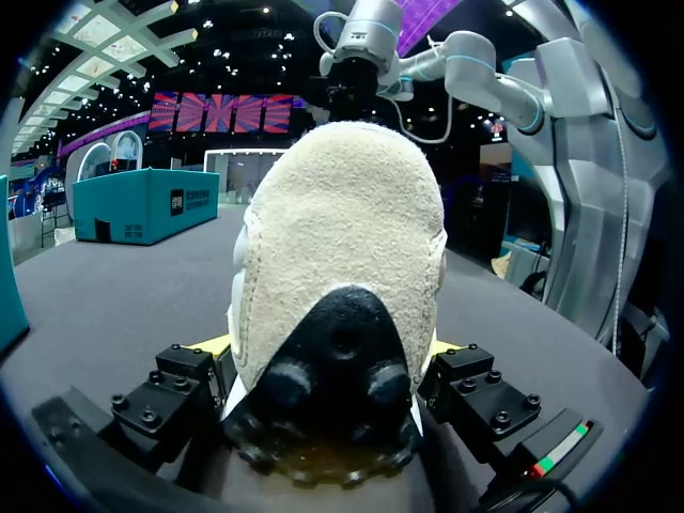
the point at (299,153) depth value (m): 0.064
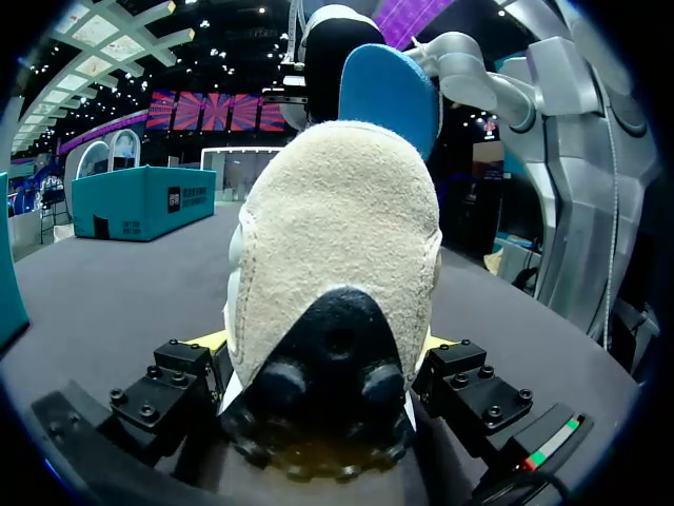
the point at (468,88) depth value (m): 0.313
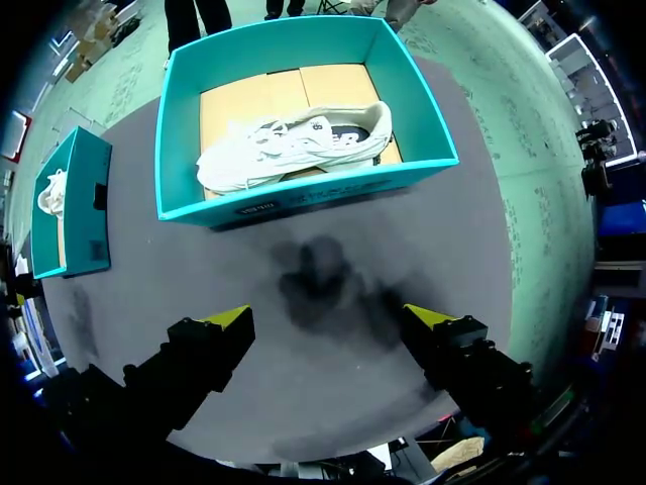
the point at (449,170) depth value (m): 0.378
